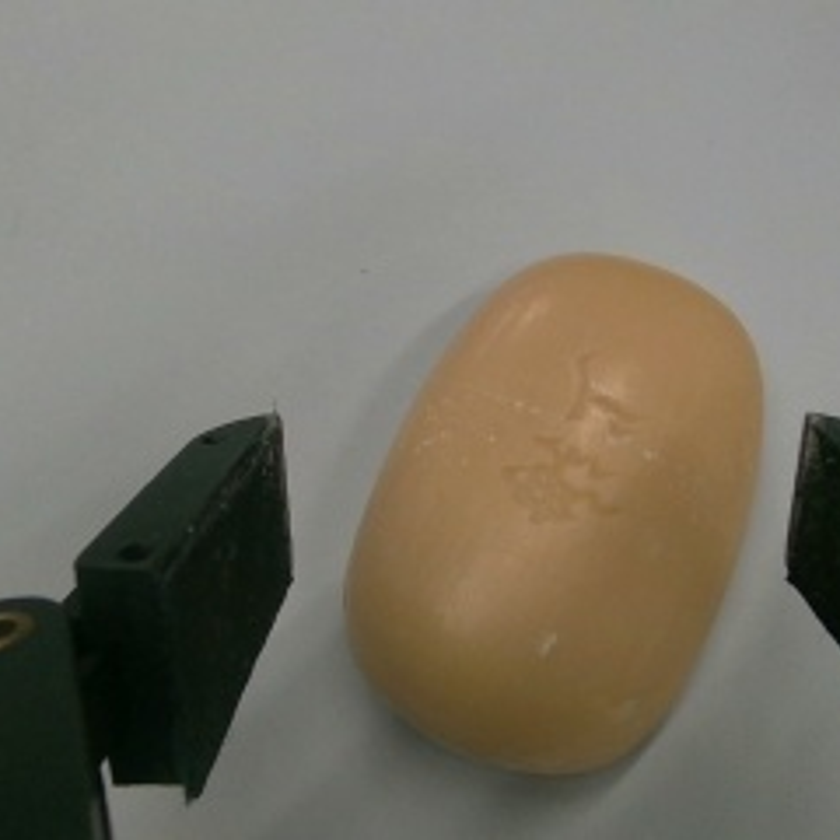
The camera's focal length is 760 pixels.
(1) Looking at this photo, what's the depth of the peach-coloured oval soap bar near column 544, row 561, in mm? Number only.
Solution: 111
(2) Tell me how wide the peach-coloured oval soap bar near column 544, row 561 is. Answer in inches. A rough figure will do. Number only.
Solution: 2
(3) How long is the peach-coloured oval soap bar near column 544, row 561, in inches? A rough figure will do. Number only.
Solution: 3
